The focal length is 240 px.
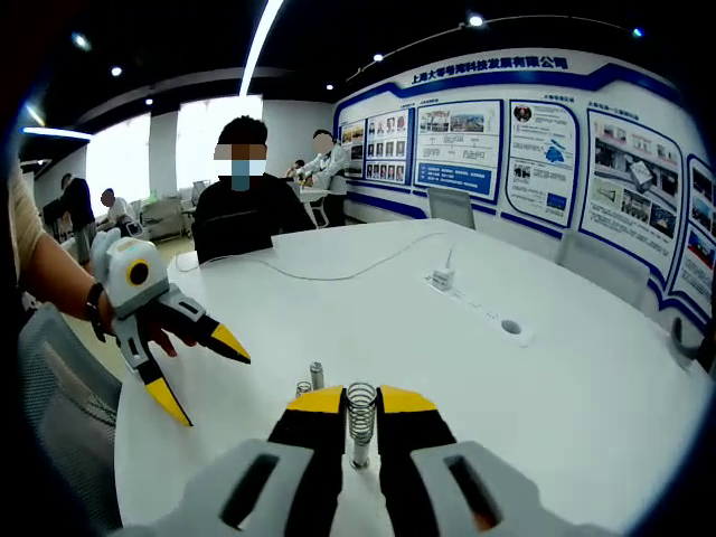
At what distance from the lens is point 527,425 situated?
0.172 metres

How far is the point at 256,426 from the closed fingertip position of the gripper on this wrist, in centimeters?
14.7

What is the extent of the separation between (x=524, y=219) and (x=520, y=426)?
2066mm

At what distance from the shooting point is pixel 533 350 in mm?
281

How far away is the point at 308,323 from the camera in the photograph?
342 mm

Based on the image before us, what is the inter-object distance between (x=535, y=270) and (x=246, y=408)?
779 millimetres

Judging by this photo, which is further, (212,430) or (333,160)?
(333,160)

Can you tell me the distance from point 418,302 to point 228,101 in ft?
16.263

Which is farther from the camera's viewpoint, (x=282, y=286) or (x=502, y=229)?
(x=502, y=229)

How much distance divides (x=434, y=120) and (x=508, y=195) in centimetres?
125.6

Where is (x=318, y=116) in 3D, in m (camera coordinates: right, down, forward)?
(-0.925, -3.349, 4.075)

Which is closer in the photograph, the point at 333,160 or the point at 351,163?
the point at 333,160

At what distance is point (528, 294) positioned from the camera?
444 mm

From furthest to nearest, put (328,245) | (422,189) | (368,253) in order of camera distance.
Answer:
(422,189)
(328,245)
(368,253)

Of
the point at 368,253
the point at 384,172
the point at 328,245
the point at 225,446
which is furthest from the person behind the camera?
the point at 384,172

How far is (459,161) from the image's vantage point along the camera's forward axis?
2120 millimetres

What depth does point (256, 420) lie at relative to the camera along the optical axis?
0.187 metres

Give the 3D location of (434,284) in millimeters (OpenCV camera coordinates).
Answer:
(144, 17, 454)

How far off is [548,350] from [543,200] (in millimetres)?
1853

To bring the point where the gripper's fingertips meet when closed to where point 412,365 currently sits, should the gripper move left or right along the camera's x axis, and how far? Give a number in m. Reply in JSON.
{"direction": "right", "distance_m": 0.058}

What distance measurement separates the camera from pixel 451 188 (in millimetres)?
2313

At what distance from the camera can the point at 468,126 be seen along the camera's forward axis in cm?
187.0

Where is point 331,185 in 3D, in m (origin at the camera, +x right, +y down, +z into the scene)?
(-0.336, -1.000, 2.439)

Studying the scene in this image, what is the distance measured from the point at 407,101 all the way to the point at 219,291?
3.222 m

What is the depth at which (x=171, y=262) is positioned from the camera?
0.530 meters

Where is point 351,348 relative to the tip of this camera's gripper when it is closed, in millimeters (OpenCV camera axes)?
(-18, 32, 172)

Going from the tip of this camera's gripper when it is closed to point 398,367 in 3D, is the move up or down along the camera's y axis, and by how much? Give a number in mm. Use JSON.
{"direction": "down", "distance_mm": 49}
